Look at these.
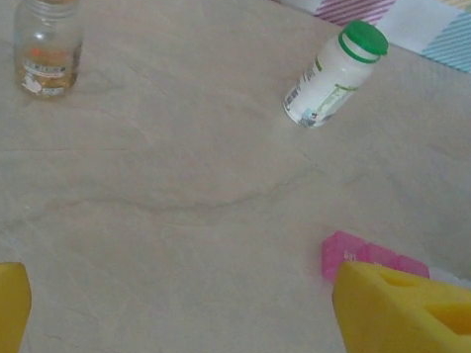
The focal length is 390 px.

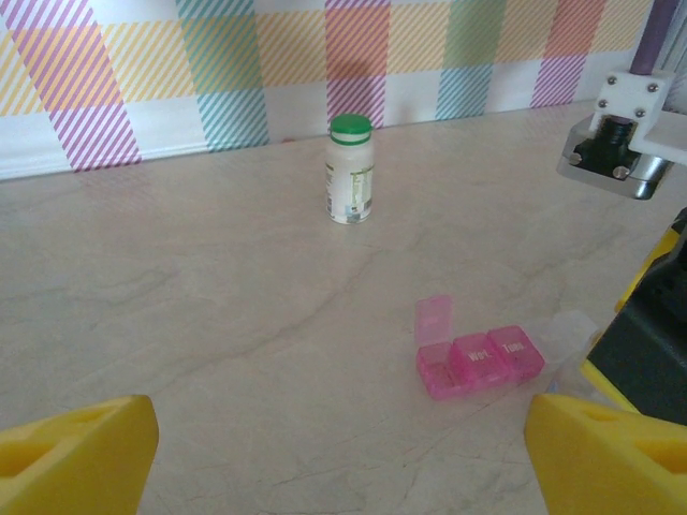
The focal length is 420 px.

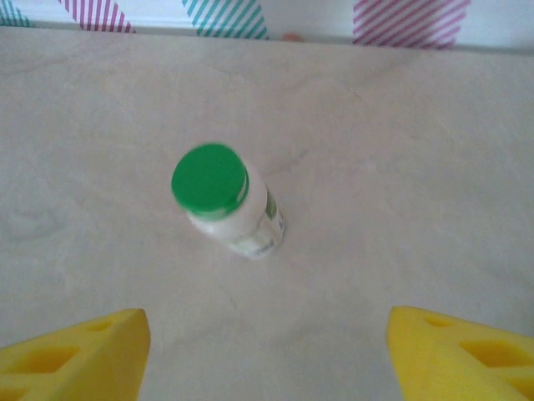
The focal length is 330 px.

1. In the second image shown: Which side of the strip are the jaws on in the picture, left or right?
left
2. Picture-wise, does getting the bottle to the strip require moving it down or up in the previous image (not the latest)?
down
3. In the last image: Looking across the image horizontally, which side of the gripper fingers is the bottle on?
left
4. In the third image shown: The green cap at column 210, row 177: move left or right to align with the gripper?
right
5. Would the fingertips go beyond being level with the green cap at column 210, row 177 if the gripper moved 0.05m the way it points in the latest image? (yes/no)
no
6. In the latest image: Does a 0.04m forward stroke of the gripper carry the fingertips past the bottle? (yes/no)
no
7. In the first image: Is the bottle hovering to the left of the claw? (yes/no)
no
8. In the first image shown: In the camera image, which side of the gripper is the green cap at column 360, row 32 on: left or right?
right
